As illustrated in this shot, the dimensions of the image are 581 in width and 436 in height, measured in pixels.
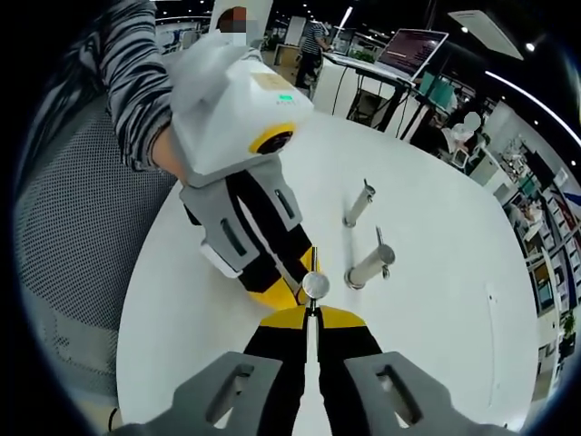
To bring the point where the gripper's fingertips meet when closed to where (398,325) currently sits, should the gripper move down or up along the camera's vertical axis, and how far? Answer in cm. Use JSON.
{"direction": "down", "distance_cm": 5.5}

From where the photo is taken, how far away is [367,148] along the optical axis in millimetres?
388

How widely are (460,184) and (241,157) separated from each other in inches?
26.53

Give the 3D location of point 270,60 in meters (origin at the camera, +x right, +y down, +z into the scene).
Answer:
(-0.773, -4.071, 3.495)

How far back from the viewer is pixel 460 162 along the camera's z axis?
68.83 inches

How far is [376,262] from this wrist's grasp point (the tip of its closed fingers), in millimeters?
71

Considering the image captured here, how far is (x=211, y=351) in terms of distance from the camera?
127 millimetres

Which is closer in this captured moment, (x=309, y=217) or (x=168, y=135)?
(x=168, y=135)

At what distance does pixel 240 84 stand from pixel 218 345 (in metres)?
0.186

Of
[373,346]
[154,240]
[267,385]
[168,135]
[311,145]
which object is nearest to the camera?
[267,385]

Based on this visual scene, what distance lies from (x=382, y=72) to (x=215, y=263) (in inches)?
23.22

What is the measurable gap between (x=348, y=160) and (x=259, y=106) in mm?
295

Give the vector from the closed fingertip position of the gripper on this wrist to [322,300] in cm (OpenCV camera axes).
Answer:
(1.7, 1.5, 5.5)

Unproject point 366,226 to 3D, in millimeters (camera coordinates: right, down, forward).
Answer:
(87, 5, 251)

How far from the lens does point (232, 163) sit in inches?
3.84

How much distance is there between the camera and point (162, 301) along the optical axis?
139 millimetres

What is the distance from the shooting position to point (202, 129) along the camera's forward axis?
7.1 cm

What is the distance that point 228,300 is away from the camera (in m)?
0.160

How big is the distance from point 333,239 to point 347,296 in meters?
0.070

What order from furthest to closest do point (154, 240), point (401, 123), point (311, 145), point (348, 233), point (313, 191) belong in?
point (401, 123)
point (311, 145)
point (313, 191)
point (348, 233)
point (154, 240)

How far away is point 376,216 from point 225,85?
254 mm

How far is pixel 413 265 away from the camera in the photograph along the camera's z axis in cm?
23.0

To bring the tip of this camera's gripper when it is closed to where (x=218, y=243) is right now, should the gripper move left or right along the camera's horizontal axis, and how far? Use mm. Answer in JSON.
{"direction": "left", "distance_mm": 54}

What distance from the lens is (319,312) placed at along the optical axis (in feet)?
0.352

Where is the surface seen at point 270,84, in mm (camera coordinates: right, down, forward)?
(-15, -64, 71)

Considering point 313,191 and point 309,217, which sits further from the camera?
point 313,191
